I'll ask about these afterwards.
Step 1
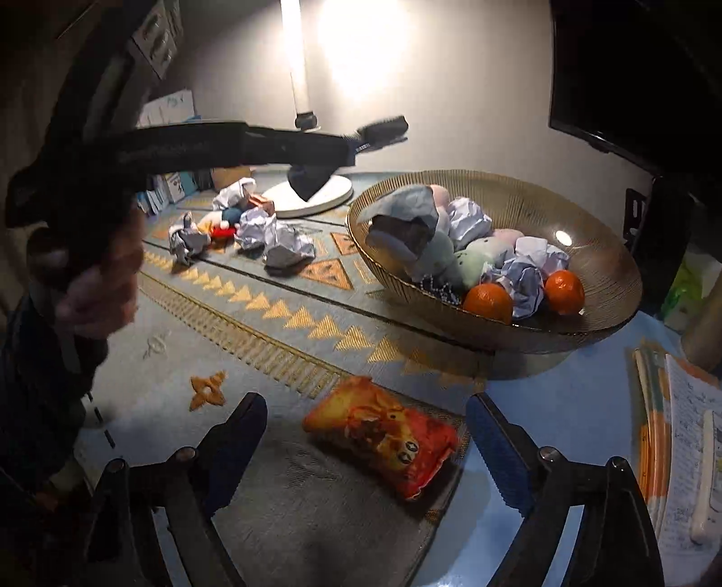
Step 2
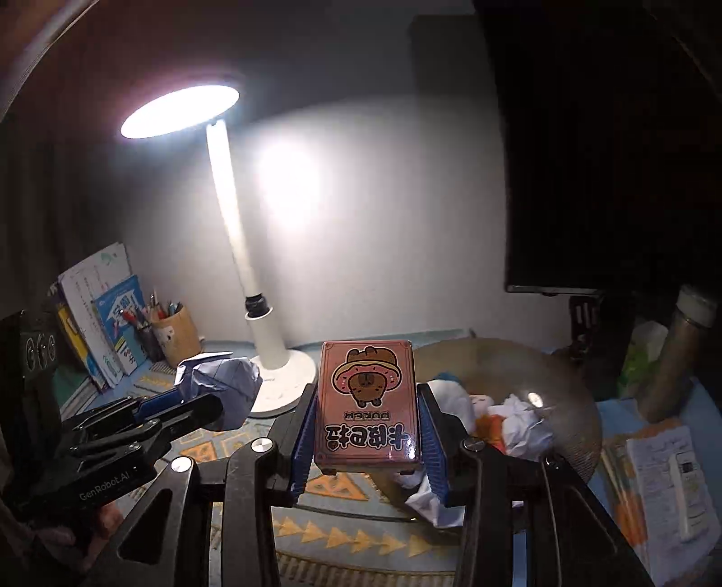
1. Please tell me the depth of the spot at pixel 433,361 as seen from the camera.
In this image, the depth of the spot at pixel 433,361 is roughly 36.6 cm.
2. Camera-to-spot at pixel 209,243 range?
Relative to the camera, the spot at pixel 209,243 sits at a depth of 45.4 cm.
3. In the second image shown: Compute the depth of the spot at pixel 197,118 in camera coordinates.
In camera coordinates, the spot at pixel 197,118 has a depth of 23.8 cm.
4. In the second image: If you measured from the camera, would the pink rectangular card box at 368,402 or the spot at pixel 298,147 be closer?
Of the pink rectangular card box at 368,402 and the spot at pixel 298,147, nearest the camera position is the pink rectangular card box at 368,402.
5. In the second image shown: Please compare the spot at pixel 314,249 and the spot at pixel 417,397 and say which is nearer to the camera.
In the depth comparison of the spot at pixel 314,249 and the spot at pixel 417,397, the closer one is the spot at pixel 417,397.
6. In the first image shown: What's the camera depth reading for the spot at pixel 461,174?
The spot at pixel 461,174 lies at roughly 29.5 cm from the camera.
